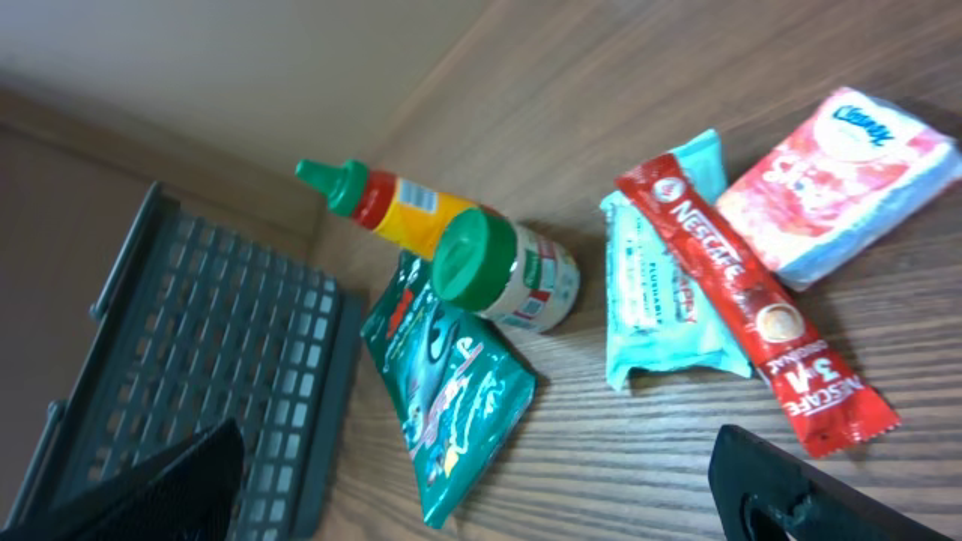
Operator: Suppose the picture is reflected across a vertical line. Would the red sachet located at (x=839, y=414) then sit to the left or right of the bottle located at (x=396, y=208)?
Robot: left
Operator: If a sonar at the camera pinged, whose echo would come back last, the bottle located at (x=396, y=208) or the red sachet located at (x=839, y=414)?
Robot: the bottle
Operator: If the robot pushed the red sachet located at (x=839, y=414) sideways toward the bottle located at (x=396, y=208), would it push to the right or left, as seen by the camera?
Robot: left
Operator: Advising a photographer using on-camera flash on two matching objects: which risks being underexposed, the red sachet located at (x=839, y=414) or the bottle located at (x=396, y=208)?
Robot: the bottle
